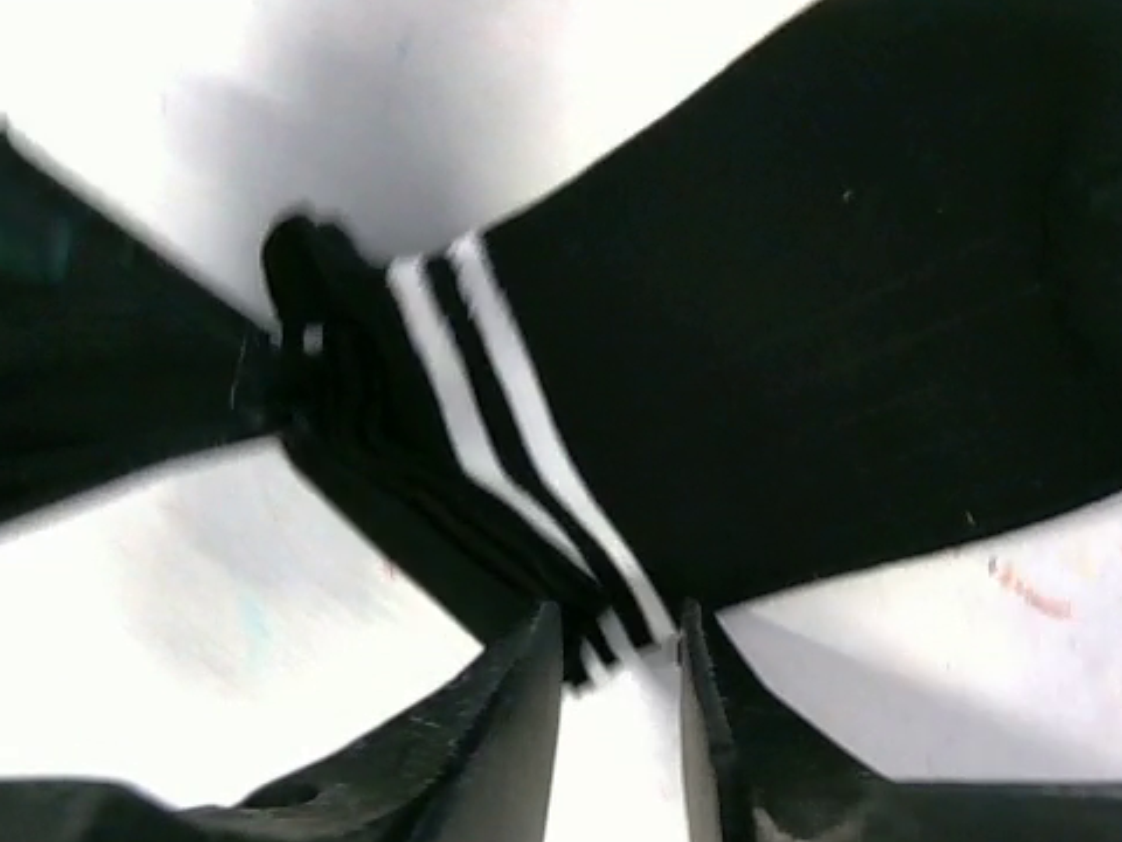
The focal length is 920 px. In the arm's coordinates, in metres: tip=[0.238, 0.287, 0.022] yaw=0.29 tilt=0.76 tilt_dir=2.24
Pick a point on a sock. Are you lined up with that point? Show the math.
Sock: pixel (999, 230)
Going straight down, the gripper lands at: (644, 612)
Error right in the picture: about 0.055 m
Error up in the picture: about 0.061 m
Picture right, in the arm's axes = (cos(yaw), sin(yaw)) = (cos(0.29), sin(0.29)) = (0.958, 0.286)
Picture up, in the arm's axes = (-sin(yaw), cos(yaw)) = (-0.286, 0.958)
Move = error right * picture right + error up * picture up = 0.055 * (0.958, 0.286) + 0.061 * (-0.286, 0.958) = (0.035, 0.074) m
New position = tip + move = (0.238, 0.287) + (0.035, 0.074) = (0.273, 0.361) m
Distance to move = sqrt(0.035^2 + 0.074^2) = 0.082 m
Lined up (within 0.02 m)? 0.082 >= 0.02, so no
